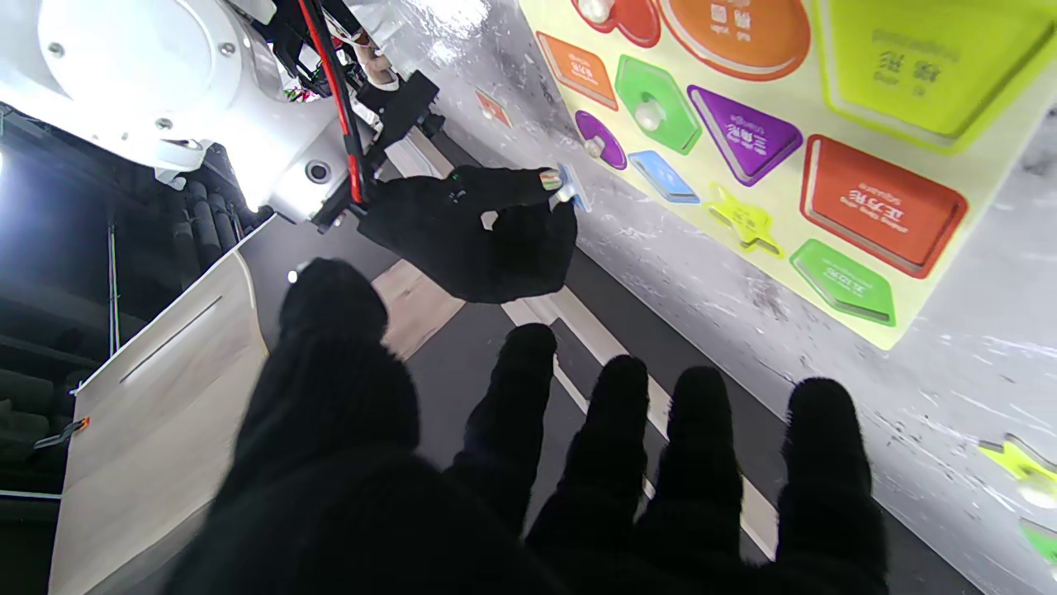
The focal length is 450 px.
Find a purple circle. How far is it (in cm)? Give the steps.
Location: (592, 129)
Opposite edges: (577, 111), (625, 168)
Size in the image = √((625 - 577)² + (168 - 111)²) = 75 px
Real size ≈ 4.6 cm
Distance = focal length × real size / size in the image = 450 × 4.6 / 75 = 27.6 cm
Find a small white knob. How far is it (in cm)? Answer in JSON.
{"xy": [647, 112], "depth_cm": 21.7}
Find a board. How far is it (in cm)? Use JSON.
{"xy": [820, 122], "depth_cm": 14.3}
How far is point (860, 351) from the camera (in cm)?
22.4
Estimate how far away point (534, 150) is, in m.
0.397
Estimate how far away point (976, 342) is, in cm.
15.9
